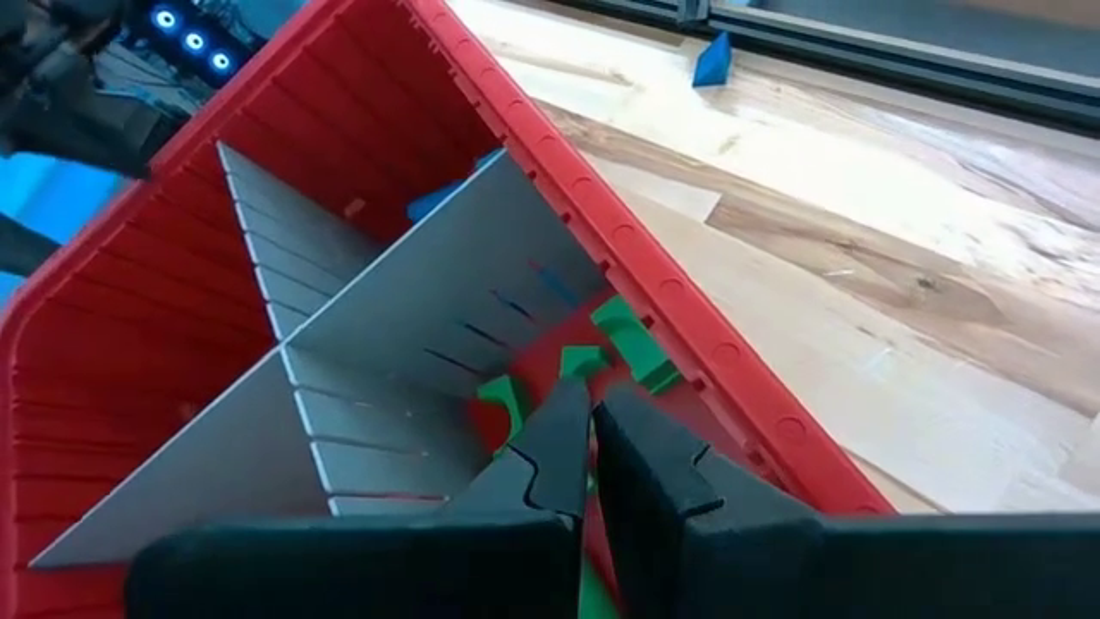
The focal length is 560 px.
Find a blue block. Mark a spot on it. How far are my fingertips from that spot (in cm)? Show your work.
Where the fingertips would meet: pixel (599, 400), depth ≈ 10.9 cm
Blue block: pixel (715, 59), depth ≈ 45.6 cm
Ahead = object depth - fingertip depth = 45.6 - 10.9 = 34.7 cm
Right of the fingertips ≈ 12.9 cm
Down from the fingertips ≈ -22.1 cm
Total distance = √(ahead² + right² + down²) = √(34.7² + 12.9² + (-22.1)²) = 43.1 cm
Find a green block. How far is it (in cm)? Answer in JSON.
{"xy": [647, 361], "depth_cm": 35.5}
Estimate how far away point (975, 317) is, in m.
0.34
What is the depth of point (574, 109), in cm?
52.5
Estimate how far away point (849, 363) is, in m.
0.36
